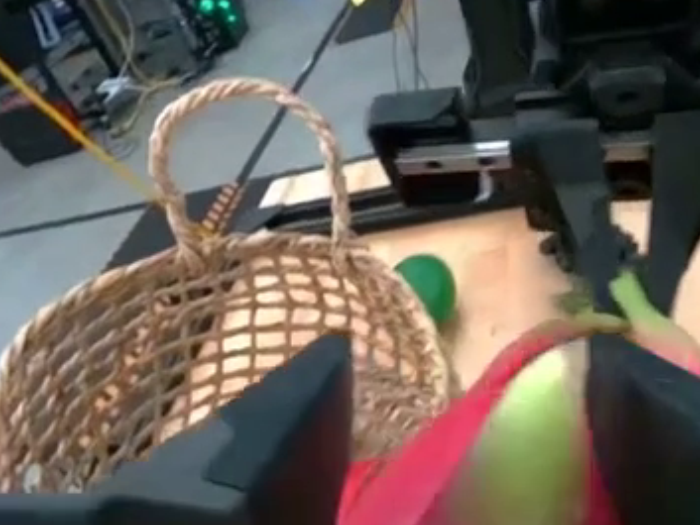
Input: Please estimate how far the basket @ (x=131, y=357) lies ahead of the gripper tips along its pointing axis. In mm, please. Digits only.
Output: 337
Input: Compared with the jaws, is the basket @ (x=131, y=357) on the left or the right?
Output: left
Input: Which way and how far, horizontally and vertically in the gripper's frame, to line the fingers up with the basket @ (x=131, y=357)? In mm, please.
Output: left: 223, down: 187
